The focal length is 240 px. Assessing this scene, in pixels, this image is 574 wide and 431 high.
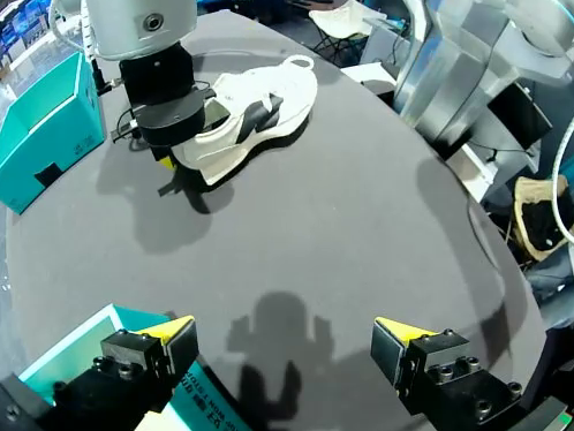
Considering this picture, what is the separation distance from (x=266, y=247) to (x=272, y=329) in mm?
115

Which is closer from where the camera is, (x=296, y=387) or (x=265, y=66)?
(x=296, y=387)

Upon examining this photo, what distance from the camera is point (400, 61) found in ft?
3.223

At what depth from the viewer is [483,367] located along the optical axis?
0.277m

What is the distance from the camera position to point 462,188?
0.444m

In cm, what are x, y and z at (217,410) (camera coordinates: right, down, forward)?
(-7.9, 20.9, 19.3)

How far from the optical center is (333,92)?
52.1cm

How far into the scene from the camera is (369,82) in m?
0.948

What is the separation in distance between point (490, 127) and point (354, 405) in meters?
1.174

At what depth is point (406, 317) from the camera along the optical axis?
31.6cm

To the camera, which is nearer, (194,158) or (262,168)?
(194,158)

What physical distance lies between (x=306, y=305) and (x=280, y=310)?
35 millimetres

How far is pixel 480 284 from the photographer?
1.143 feet

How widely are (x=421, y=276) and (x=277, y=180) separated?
0.934ft

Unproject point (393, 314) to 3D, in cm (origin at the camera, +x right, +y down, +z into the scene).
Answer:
(15.8, 14.5, 31.7)

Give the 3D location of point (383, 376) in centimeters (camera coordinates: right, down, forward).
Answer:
(13.7, 22.9, 27.4)

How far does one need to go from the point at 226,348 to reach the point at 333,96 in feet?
1.779

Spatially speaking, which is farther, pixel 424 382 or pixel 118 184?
pixel 118 184

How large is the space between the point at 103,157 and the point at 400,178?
0.596 metres

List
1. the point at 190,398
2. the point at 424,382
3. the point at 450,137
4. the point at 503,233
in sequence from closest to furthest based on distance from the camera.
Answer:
the point at 424,382
the point at 190,398
the point at 450,137
the point at 503,233

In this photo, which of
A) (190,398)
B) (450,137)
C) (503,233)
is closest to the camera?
(190,398)

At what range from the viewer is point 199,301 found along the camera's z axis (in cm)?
30.1

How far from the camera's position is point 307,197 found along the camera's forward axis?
386mm
